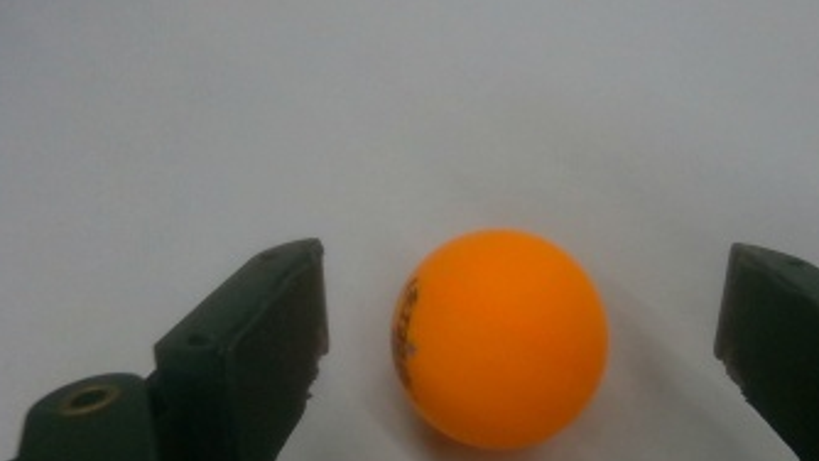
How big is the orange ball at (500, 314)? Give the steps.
True size ≈ 3.9 cm
Edges: (500, 229), (500, 449)
Size in pixels = 449 - 229 = 220 px
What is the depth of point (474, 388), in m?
0.087
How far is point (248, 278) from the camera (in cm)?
7.7
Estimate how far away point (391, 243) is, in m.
0.139
